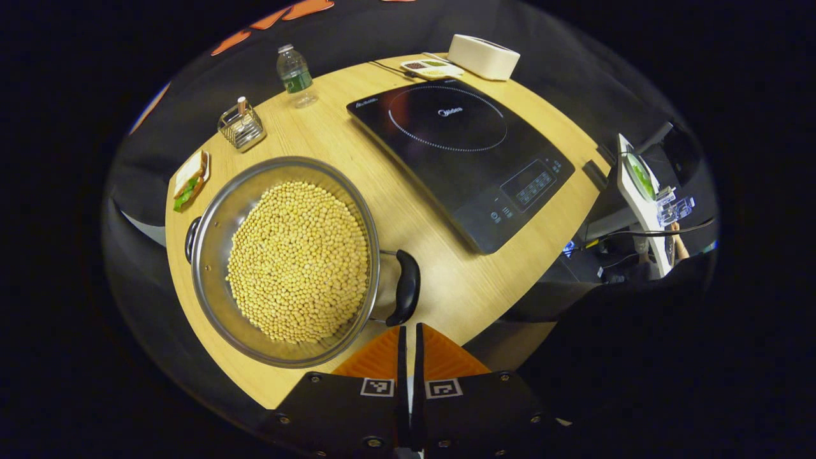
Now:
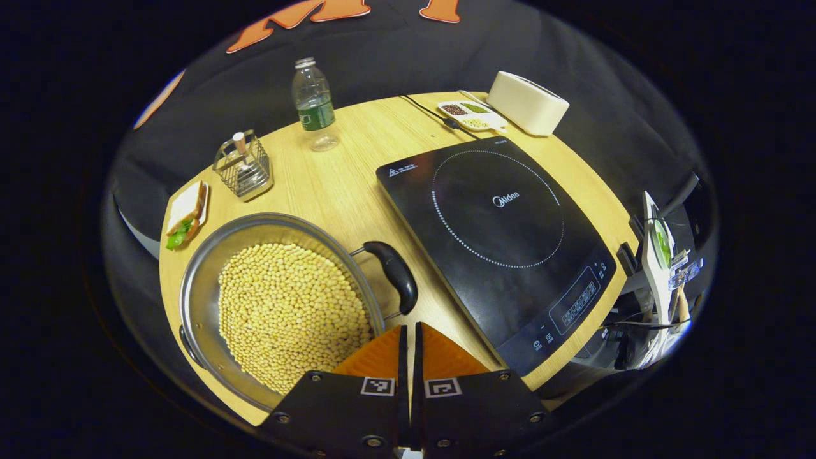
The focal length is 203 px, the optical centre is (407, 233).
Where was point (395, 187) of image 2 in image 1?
[362, 114]
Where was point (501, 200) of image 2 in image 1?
[445, 112]
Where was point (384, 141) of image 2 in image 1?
[355, 93]
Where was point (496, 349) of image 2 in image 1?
[454, 213]
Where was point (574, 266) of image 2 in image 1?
[522, 158]
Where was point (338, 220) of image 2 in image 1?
[322, 147]
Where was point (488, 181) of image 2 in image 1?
[436, 104]
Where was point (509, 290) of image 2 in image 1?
[457, 168]
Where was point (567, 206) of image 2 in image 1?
[513, 120]
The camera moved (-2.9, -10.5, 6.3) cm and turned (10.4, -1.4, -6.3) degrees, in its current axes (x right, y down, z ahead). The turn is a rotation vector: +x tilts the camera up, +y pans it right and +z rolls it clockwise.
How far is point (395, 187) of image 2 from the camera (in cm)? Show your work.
In image 1: (362, 114)
Lens distortion: too large to triangulate
Depth ≈ 23.7 cm
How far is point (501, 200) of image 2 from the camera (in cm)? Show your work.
In image 1: (445, 112)
Lens distortion: too large to triangulate
Depth ≈ 23.7 cm
